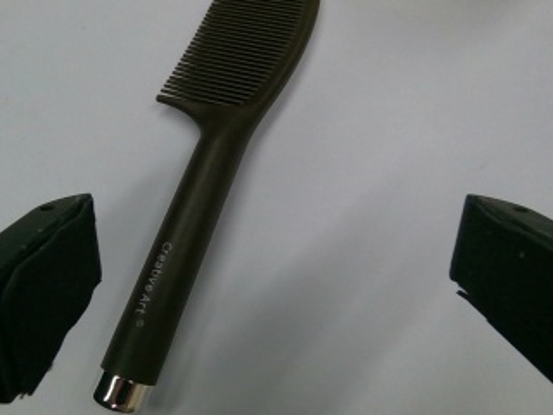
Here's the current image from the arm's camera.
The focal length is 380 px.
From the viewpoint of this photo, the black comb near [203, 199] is 13.8 centimeters away.
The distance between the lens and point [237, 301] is 14.0 centimeters.
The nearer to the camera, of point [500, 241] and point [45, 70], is point [500, 241].
